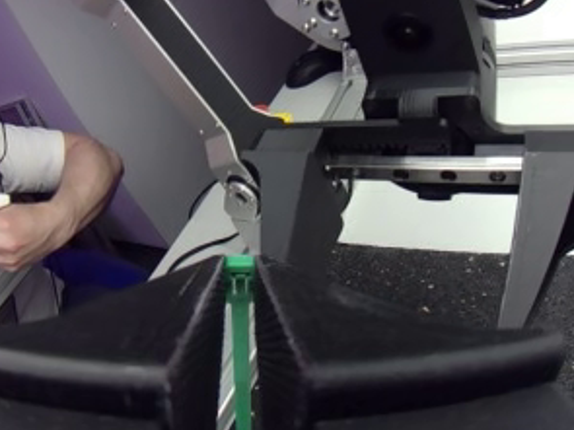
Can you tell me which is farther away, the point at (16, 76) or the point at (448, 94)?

point at (16, 76)

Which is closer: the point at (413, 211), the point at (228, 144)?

point at (228, 144)

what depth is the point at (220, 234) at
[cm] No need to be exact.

59

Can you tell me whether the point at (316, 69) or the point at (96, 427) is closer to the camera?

point at (96, 427)

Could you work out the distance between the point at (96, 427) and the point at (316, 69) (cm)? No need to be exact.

83

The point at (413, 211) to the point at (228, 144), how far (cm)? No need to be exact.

24

